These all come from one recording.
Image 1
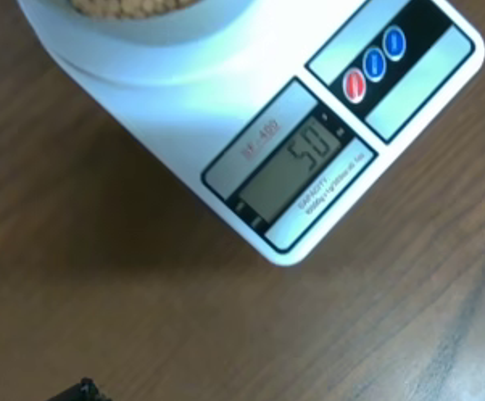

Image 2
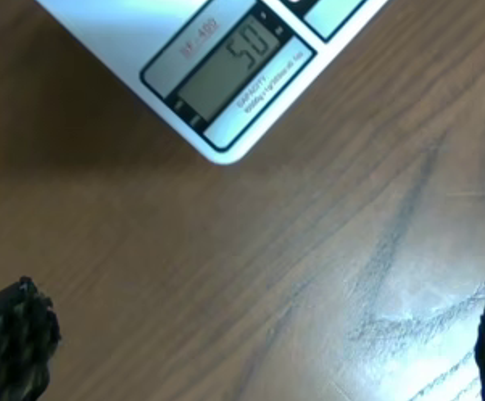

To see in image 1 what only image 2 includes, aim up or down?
down
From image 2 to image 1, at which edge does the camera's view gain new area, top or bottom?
top
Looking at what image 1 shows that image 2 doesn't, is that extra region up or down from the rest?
up
